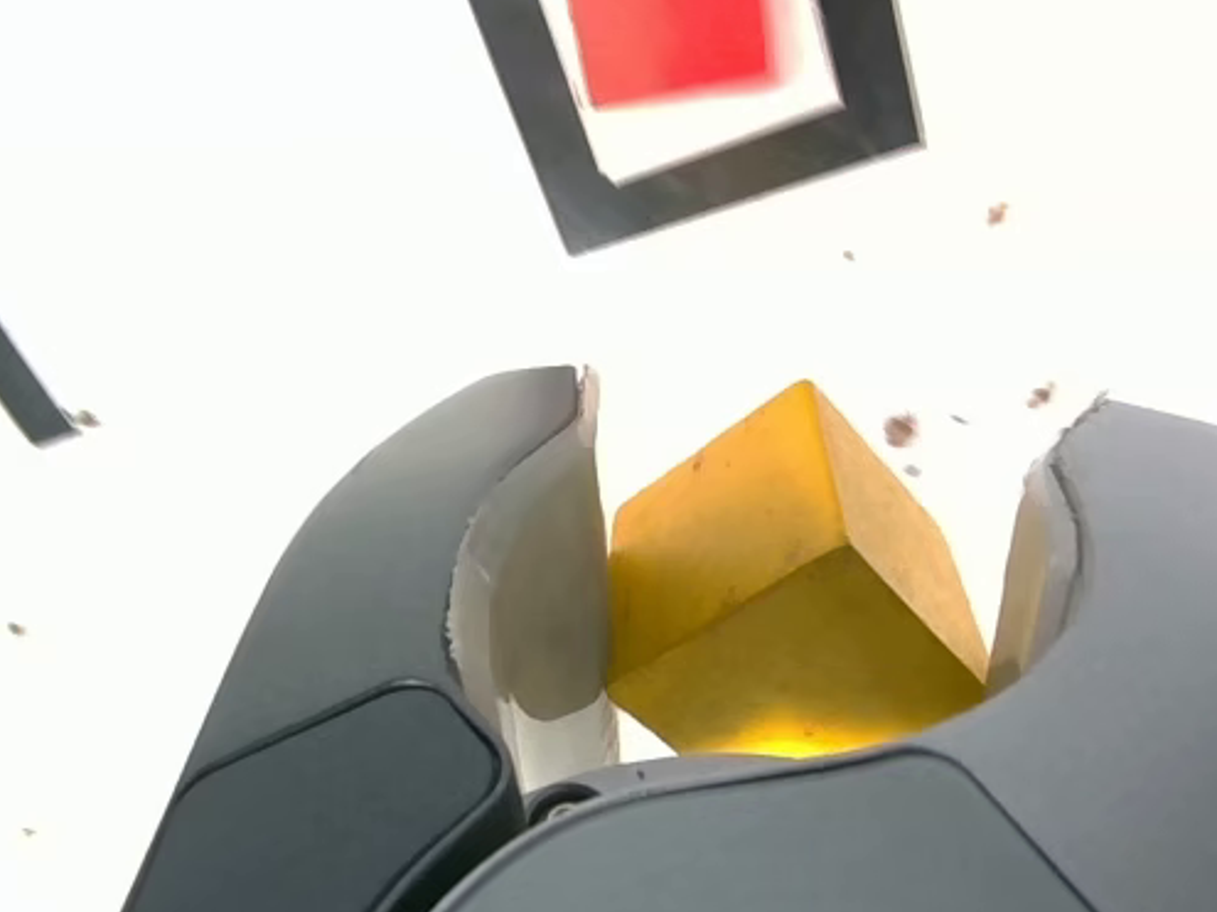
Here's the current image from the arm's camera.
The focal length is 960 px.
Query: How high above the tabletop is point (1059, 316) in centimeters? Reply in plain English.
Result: Its height is 0.0 centimetres.
